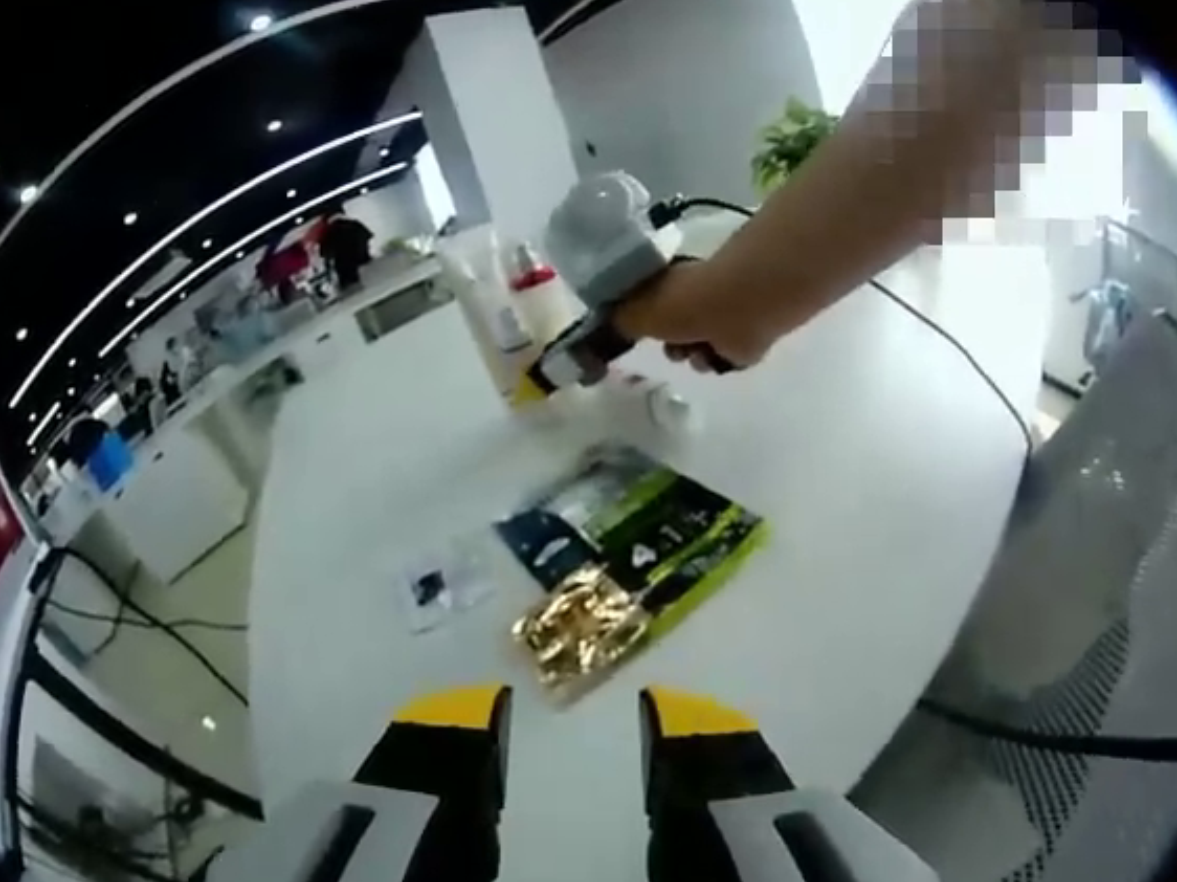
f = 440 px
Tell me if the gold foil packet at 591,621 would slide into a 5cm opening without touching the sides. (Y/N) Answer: N
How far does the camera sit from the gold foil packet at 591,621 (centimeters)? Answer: That's 22.2cm.
